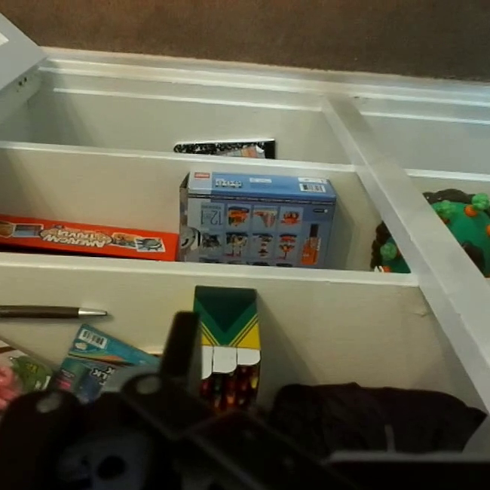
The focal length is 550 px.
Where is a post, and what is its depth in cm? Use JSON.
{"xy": [465, 312], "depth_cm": 42.4}
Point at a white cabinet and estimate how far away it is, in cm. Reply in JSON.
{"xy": [113, 109], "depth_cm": 96.9}
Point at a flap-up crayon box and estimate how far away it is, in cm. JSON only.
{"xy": [228, 331], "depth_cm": 45.6}
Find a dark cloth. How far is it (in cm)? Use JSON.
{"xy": [375, 415], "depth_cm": 53.1}
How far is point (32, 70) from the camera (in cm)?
86.8
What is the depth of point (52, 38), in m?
1.027
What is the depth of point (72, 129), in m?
0.985
